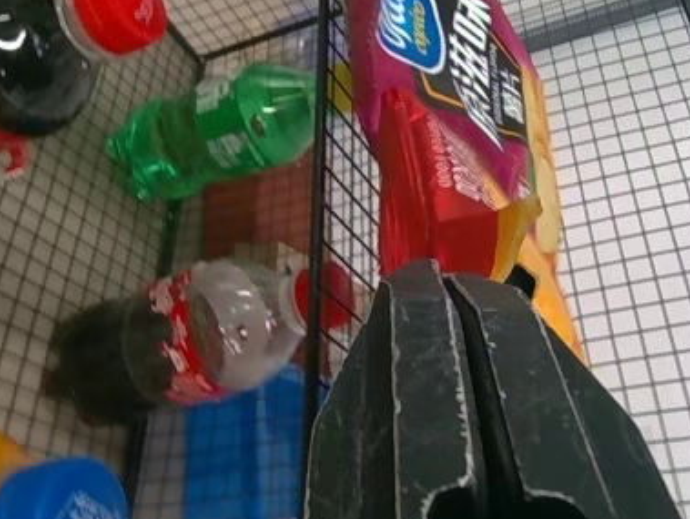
The estimated depth of the point at [523, 117] from the camera is 24.4 cm.
Going straight from the point at [492, 472] to the point at [381, 452] covers 1.0 cm.
The depth gap between the point at [381, 452] and the farther point at [117, 357] is 28.4 cm.
Judging by eye, the point at [10, 510] is 16.7 cm from the camera.
